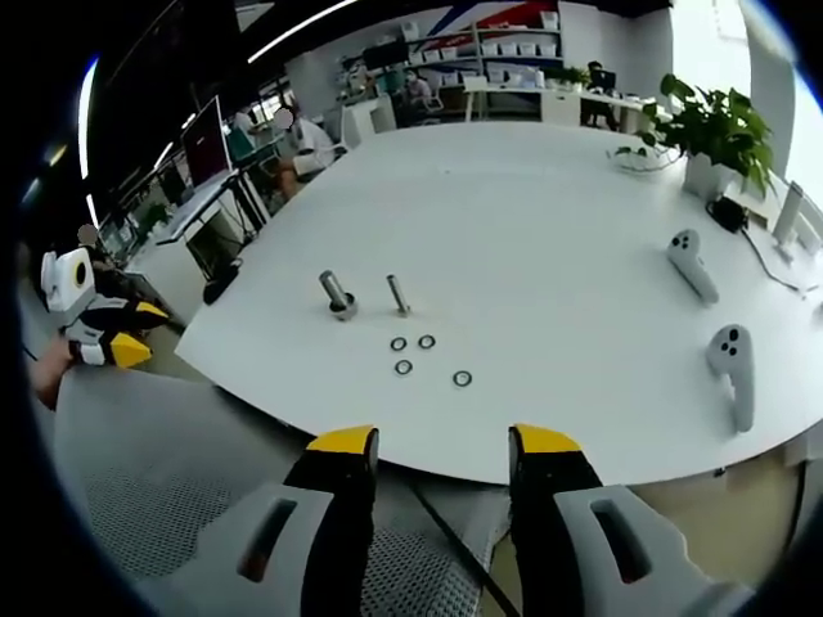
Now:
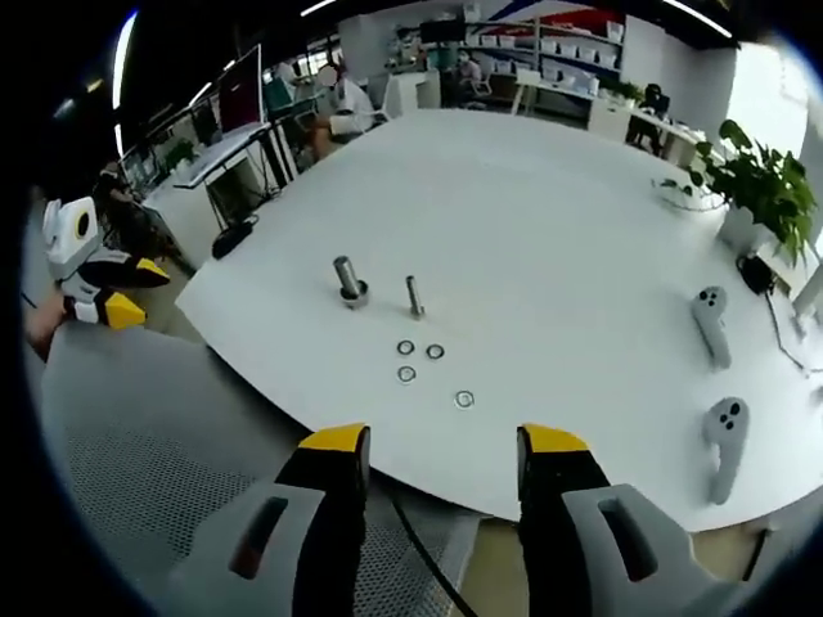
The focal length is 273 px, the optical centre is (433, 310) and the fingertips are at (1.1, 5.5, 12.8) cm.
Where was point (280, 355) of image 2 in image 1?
[283, 375]
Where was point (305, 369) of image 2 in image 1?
[307, 383]
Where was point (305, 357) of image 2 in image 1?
[305, 373]
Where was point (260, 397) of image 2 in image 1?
[271, 420]
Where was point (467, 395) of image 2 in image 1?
[464, 375]
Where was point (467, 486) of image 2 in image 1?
[477, 463]
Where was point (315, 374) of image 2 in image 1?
[317, 386]
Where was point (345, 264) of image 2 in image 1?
[330, 277]
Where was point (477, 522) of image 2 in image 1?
[499, 494]
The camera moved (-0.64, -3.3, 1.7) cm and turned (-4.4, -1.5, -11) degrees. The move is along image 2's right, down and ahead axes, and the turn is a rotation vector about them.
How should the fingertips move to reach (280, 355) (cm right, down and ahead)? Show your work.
Match in image 1: (283, 375)
Lens distortion: significant, but it mostly cancels in the depth
Without the rotation = (283, 375) rotated by (4.4, 1.5, 11) degrees = (286, 324)
Disparity in y = 324 - 355 = -31 px
Pixels from centre = 324 - 310 = 14 px
Depth = (focal length * move down - pixels from centre * move ahead) / disparity = (273 * (-3.3) - 14 * 1.7) / (-31) = (-900.9 - 23.8) / (-31) = -924.7 / (-31) = 29.8 cm
Right of the camera ≈ -19.0 cm
Down from the camera ≈ 5.7 cm
From the fingertips = (right, down, depth) - fingertips = (-19.0, 5.7, 29.8) - (1.1, 5.5, 12.8) = (-20.1, 0.2, 17.0) cm
Would closing now pinch that exact spot? no
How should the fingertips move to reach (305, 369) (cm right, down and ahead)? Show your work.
Match in image 1: (307, 383)
Lens distortion: small
Without the rotation = (307, 383) rotated by (4.4, 1.5, 11) degrees = (308, 336)
Disparity in y = 336 - 369 = -33 px
Pixels from centre = 336 - 310 = 26 px
Depth = (focal length * move down - pixels from centre * move ahead) / disparity = (273 * (-3.3) - 26 * 1.7) / (-33) = (-900.9 - 44.2) / (-33) = -945.1 / (-33) = 28.6 cm
Right of the camera ≈ -14.8 cm
Down from the camera ≈ 6.9 cm
From the fingertips = (right, down, depth) - fingertips = (-14.8, 6.9, 28.6) - (1.1, 5.5, 12.8) = (-15.9, 1.4, 15.8) cm
Would closing now pinch that exact spot? no
